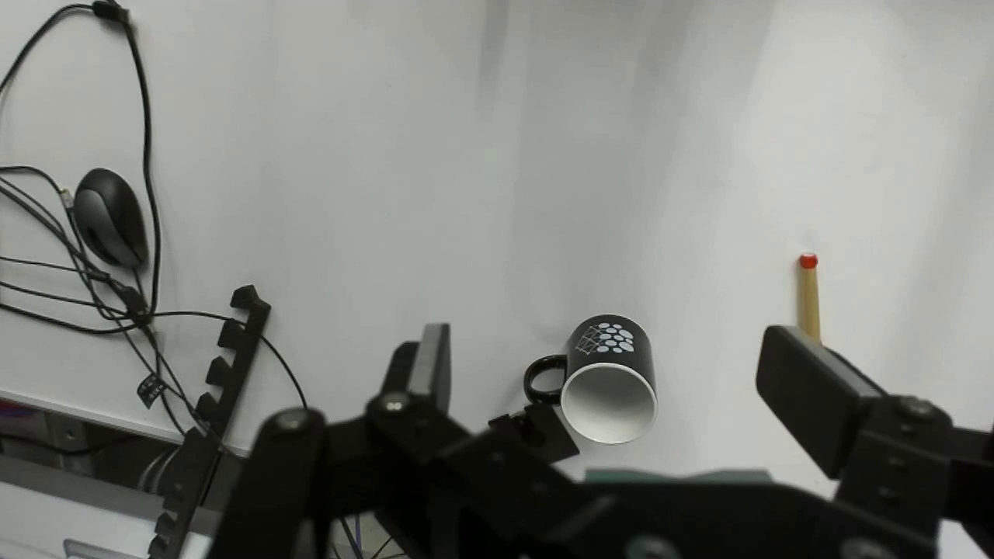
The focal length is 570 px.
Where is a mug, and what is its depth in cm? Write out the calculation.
Pixel: (609, 404)
Edges: (567, 341), (642, 434)
Apparent span = sqrt((642 - 567)**2 + (434 - 341)**2) = 119 px
Real span ~ 11.2 cm
Distance from the camera = focal length * real span / apparent span = 570 * 11.2 / 119 = 53.6 cm
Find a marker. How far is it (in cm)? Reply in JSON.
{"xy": [810, 299], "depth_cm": 52.5}
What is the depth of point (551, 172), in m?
0.54
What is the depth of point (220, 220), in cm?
64.5
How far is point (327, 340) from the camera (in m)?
0.67
